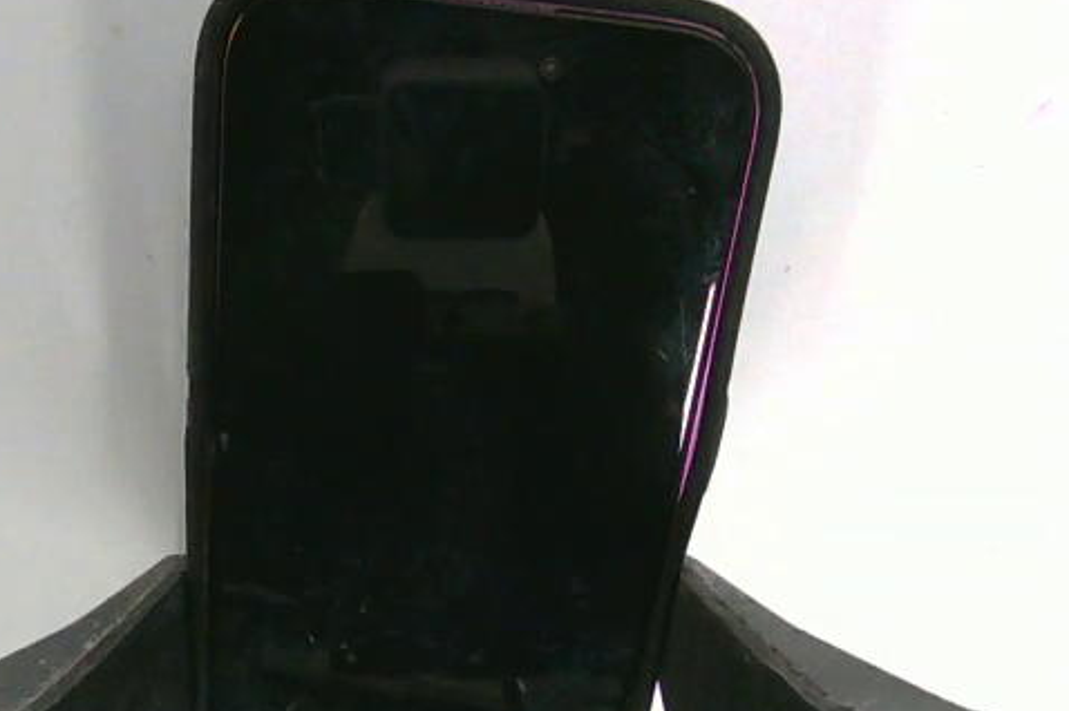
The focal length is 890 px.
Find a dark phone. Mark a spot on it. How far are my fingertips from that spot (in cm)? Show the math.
Where the fingertips would meet: pixel (427, 565), depth ~ 14.9 cm
Dark phone: pixel (477, 191), depth ~ 11.6 cm
Forward = object depth - fingertip depth = 11.6 - 14.9 = -3.3 cm
Right of the fingertips ~ 0.7 cm
Down from the fingertips ~ -5.3 cm
Total distance = sqrt(forward**2 + right**2 + down**2) = sqrt((-3.3)**2 + 0.7**2 + (-5.3)**2) = 6.3 cm
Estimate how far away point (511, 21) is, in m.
0.110
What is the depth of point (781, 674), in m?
0.092
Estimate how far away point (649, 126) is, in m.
0.114
